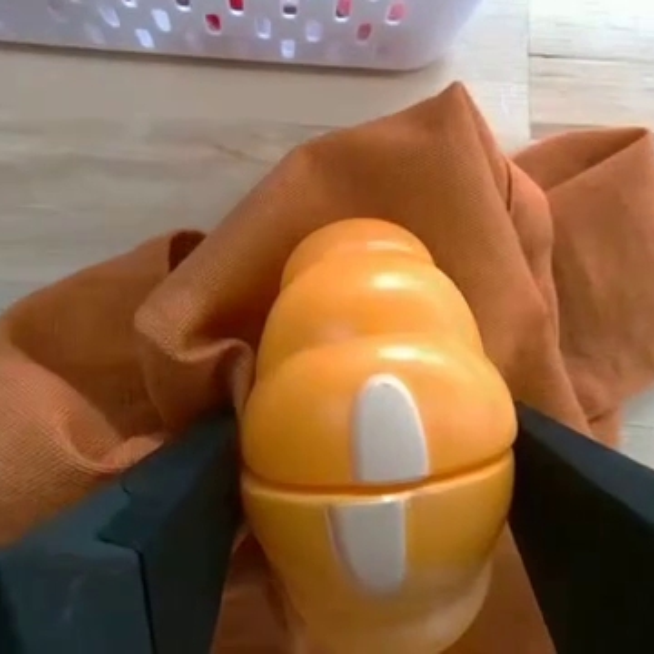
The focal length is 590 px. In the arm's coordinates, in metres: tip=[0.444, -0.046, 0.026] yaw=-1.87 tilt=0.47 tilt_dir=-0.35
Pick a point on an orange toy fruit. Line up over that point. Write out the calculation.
Orange toy fruit: at (376, 436)
Where the gripper would land: (378, 427)
Gap right in the picture: about -0.003 m
Gap up in the picture: about 0.001 m
Picture right, in the arm's axes = (cos(yaw), sin(yaw)) = (cos(-1.87), sin(-1.87)) = (-0.295, -0.956)
Picture up, in the arm's axes = (-sin(yaw), cos(yaw)) = (0.956, -0.295)
Move = gap right * picture right + gap up * picture up = -0.003 * (-0.295, -0.956) + 0.001 * (0.956, -0.295) = (0.002, 0.003) m
Goal = tip + move = (0.444, -0.046) + (0.002, 0.003) = (0.446, -0.043) m
Distance to move = sqrt(0.002^2 + 0.003^2) = 0.004 m
Already lined up (within 0.02 m)? 0.004 < 0.02, so yes
